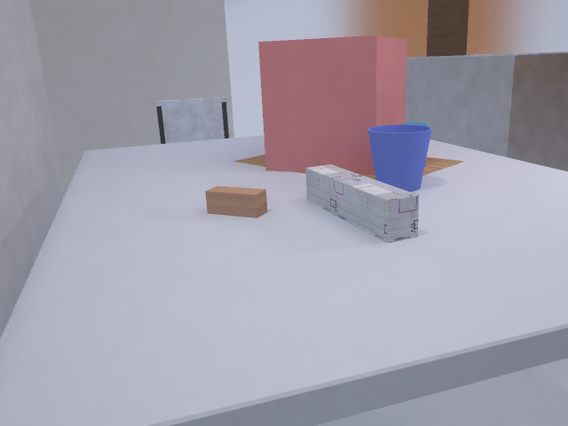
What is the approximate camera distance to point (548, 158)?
5.472 ft

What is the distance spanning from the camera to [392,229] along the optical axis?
53.0 centimetres

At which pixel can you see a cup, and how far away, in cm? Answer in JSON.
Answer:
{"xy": [399, 153], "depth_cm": 69.9}

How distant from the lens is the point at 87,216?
0.686m

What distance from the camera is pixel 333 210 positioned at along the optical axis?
63.7cm

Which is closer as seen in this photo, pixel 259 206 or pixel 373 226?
pixel 373 226

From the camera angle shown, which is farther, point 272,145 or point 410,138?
point 272,145

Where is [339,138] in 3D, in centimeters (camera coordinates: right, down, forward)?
(9.3, -12.5, 84.4)

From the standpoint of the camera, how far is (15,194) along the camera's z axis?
2.502ft

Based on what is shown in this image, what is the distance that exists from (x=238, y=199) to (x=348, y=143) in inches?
10.82

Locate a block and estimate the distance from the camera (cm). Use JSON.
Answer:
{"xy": [236, 201], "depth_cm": 64.6}

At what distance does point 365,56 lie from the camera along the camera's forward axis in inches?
31.11

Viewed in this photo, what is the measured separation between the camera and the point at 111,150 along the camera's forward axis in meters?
1.220

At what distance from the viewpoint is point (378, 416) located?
60.24 inches

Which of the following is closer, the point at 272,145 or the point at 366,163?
the point at 366,163

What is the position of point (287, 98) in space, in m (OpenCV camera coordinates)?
(0.005, -0.193, 0.859)

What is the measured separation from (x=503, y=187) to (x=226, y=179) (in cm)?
43.7

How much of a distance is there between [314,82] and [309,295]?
0.498 metres

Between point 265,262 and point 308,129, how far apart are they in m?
0.413

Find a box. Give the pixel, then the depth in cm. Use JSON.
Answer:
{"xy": [364, 202], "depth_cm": 56.3}
